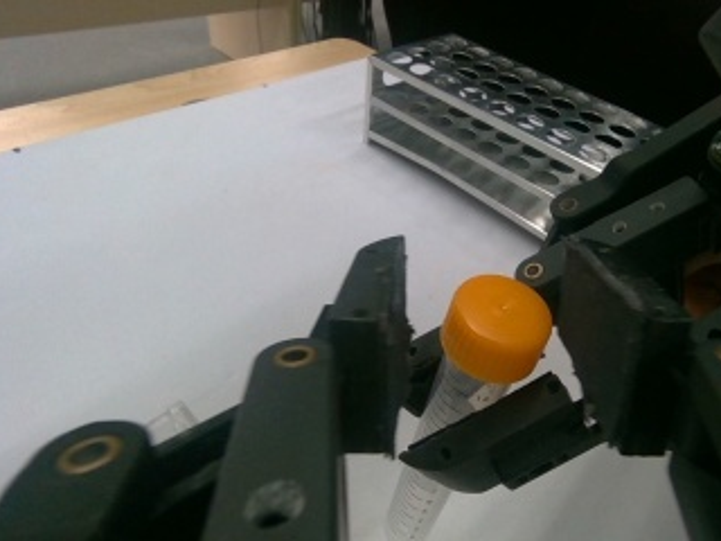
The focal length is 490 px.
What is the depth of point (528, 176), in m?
0.325
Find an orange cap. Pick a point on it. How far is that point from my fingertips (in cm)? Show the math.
Where the fingertips would meet: pixel (477, 279), depth ≈ 11.2 cm
Orange cap: pixel (496, 327), depth ≈ 9.7 cm
Ahead = object depth - fingertip depth = 9.7 - 11.2 = -1.5 cm
Right of the fingertips ≈ 0.2 cm
Down from the fingertips ≈ 0.9 cm
Straight-line distance = √(ahead² + right² + down²) = √((-1.5)² + 0.2² + 0.9²) = 1.8 cm
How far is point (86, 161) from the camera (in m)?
0.335
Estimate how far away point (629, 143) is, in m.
0.317
